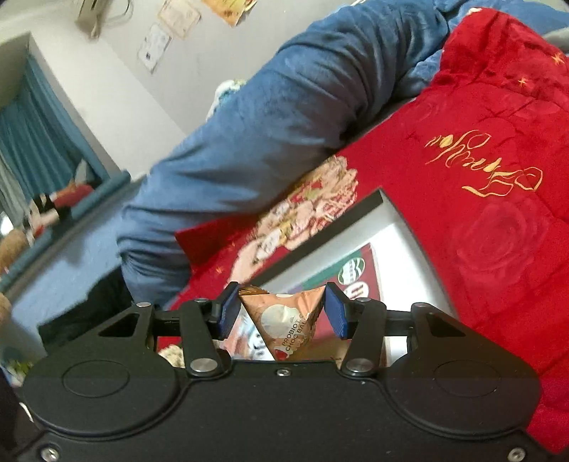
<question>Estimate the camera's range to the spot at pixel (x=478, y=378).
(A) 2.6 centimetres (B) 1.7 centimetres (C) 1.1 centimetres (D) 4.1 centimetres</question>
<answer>(D)</answer>
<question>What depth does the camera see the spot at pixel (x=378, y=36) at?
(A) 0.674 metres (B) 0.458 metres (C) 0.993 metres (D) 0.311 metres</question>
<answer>(B)</answer>
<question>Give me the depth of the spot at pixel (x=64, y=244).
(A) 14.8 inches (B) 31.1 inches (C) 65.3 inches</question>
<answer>(B)</answer>
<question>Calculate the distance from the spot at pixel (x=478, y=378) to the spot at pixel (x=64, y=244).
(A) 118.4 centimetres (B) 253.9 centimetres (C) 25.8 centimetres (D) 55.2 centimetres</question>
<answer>(A)</answer>
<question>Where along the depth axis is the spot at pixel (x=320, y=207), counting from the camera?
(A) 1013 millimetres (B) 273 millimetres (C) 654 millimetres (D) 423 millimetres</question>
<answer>(D)</answer>
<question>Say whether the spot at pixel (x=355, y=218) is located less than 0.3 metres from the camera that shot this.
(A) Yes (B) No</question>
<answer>(A)</answer>
